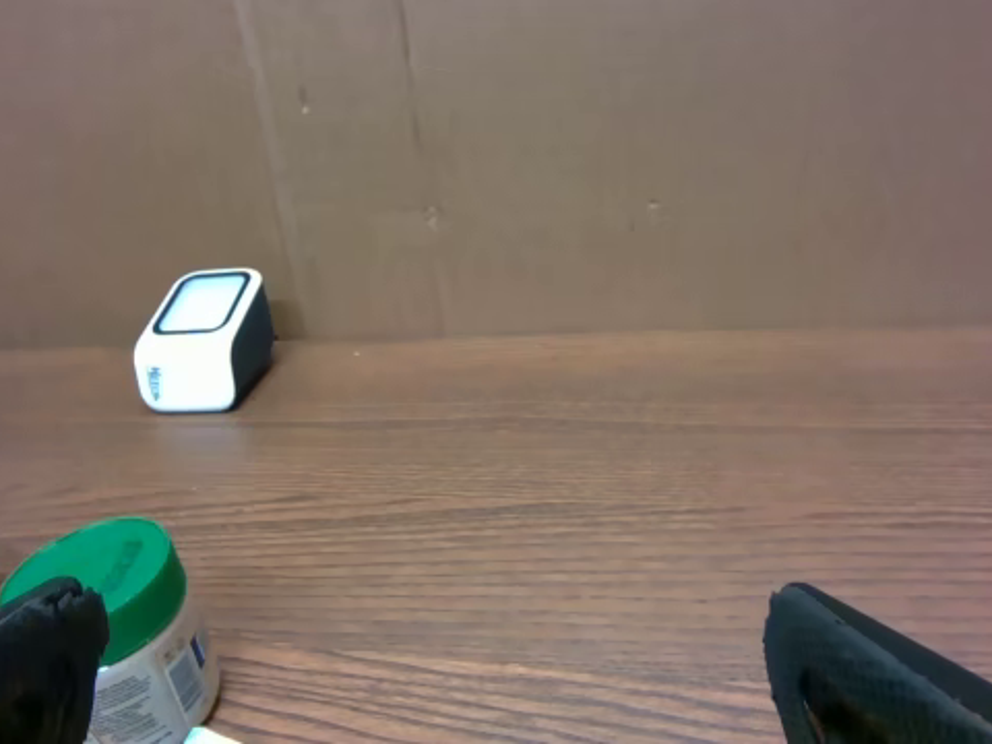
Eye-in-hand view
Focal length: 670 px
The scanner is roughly twelve centimetres across.
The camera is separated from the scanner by fifty-five centimetres.
